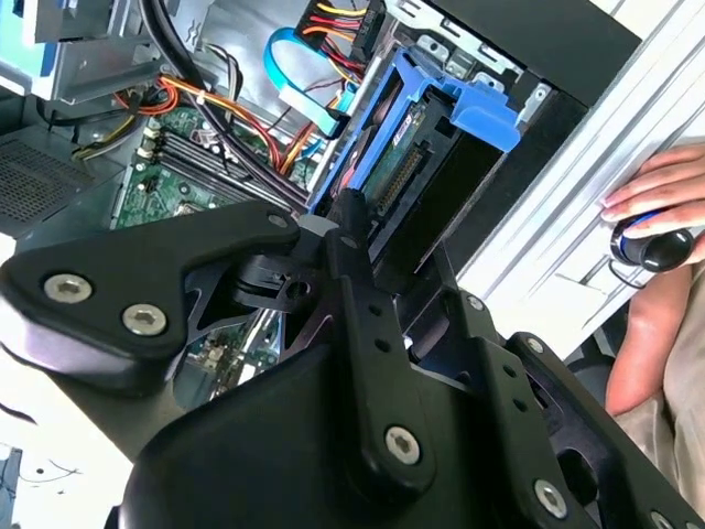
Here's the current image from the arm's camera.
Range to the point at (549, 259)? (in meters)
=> about 0.454 meters
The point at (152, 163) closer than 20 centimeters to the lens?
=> no
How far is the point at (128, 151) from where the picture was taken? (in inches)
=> about 16.1 inches
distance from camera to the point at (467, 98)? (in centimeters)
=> about 11.4 centimeters
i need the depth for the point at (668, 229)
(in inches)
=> about 14.6 inches
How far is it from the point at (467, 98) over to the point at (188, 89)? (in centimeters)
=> about 23.2 centimeters
